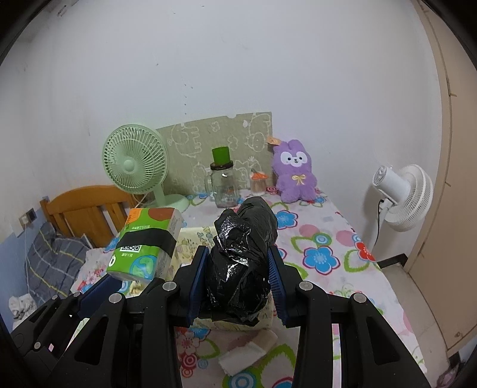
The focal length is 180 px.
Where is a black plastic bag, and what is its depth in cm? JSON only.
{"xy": [237, 286], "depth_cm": 9.0}
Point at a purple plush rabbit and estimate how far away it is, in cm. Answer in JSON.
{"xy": [292, 162], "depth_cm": 56.0}
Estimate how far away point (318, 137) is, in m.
0.61
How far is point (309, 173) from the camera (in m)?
0.56
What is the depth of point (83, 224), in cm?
78.1
